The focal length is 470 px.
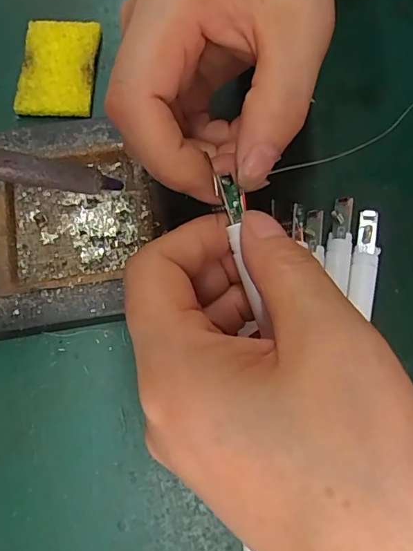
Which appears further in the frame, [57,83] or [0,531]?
[57,83]

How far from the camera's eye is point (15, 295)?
8.37 inches

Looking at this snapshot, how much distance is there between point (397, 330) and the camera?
0.23 meters

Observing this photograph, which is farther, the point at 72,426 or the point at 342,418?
the point at 72,426

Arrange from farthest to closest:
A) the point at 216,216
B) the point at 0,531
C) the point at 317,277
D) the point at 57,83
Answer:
the point at 57,83 > the point at 0,531 > the point at 216,216 > the point at 317,277

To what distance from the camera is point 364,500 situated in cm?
10.5

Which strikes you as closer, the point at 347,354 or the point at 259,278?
the point at 347,354

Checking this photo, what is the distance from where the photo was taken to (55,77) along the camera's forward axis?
0.24 m

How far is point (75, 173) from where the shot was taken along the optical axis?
12.9 cm

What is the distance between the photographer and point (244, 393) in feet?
0.38

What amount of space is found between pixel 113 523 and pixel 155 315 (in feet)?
0.40

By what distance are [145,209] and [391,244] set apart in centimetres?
12.0

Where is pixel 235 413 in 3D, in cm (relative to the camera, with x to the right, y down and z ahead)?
(0.7, 3.3, 11.4)

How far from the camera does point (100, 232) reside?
225mm

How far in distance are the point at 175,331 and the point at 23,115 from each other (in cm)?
17.8

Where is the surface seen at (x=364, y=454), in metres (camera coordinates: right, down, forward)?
(0.035, 0.040, 0.108)

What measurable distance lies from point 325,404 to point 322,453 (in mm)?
11

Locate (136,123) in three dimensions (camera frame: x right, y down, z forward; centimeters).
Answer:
(-2.2, -4.7, 14.5)

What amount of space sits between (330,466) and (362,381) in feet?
0.07

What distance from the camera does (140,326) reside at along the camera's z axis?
0.13 meters

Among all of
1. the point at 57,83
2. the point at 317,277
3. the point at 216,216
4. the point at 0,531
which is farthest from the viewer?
the point at 57,83

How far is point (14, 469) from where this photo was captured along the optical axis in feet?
0.68
